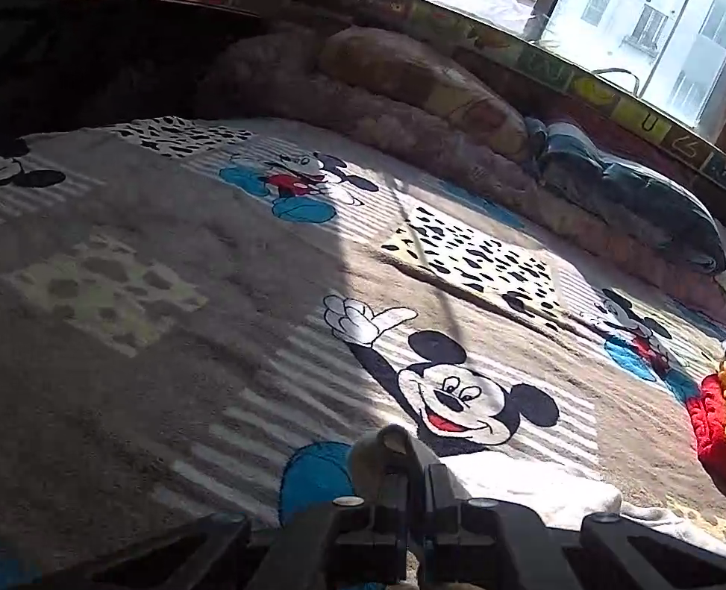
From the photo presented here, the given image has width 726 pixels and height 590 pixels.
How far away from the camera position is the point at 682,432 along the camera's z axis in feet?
1.936

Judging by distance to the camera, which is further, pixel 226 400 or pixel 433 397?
pixel 433 397

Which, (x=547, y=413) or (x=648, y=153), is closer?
(x=547, y=413)

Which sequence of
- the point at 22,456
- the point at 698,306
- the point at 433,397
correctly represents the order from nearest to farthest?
the point at 22,456 → the point at 433,397 → the point at 698,306

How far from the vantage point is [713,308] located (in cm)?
121.9

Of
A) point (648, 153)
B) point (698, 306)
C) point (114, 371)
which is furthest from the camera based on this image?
point (648, 153)

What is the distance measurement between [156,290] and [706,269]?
4.329ft

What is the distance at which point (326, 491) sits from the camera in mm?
333

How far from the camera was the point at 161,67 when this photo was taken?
1.526 m

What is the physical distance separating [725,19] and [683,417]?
5.416 feet

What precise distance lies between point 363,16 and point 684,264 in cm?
120.4

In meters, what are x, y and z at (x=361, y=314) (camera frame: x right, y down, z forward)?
(-0.002, 0.020, 0.571)

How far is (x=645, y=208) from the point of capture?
49.82 inches

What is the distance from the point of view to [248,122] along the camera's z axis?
117.7cm

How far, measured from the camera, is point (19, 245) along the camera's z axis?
44.2cm

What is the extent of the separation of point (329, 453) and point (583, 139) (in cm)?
124.7

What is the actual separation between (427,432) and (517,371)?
0.595 ft

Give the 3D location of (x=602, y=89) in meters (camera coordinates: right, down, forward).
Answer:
(0.735, -0.665, 1.558)

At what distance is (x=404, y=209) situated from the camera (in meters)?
0.962

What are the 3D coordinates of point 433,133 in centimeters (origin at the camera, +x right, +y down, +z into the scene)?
(16.7, -39.9, 131.9)

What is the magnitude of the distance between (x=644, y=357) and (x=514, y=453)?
0.437 metres

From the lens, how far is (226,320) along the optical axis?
1.530 ft

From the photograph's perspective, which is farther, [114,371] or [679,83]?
[679,83]
